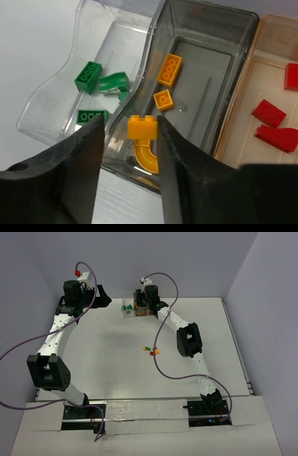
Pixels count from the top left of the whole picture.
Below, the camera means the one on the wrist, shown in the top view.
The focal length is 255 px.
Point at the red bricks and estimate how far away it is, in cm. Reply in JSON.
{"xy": [269, 111], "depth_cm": 23.0}
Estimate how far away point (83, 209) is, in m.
0.096
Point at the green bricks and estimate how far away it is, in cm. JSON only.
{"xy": [89, 75], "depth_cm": 27.5}
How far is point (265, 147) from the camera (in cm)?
23.1
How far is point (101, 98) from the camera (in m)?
0.279
